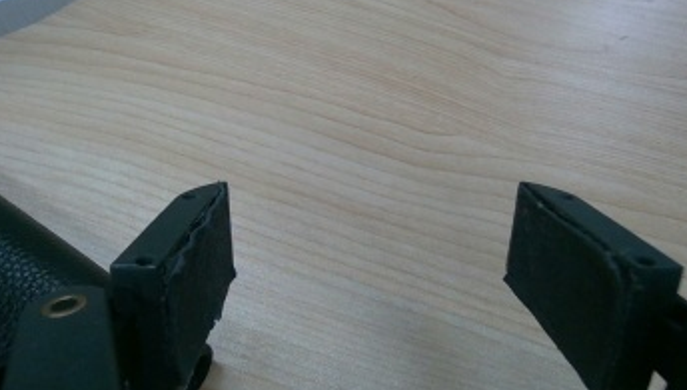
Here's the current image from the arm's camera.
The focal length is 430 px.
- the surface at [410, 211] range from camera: 15.6 centimeters
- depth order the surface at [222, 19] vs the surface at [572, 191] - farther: The surface at [222, 19]
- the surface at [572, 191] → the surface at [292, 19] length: 15.2 centimeters
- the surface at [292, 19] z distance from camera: 21.8 centimeters
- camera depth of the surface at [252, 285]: 13.7 centimeters
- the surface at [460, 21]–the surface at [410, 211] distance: 12.6 centimeters
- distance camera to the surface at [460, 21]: 22.7 centimeters
